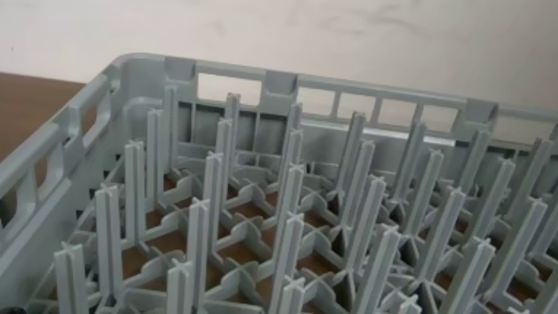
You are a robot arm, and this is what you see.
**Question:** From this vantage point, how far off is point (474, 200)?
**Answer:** 45.5 cm

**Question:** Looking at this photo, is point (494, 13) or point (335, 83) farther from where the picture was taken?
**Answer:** point (494, 13)

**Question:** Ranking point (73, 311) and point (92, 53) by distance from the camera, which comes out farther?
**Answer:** point (92, 53)

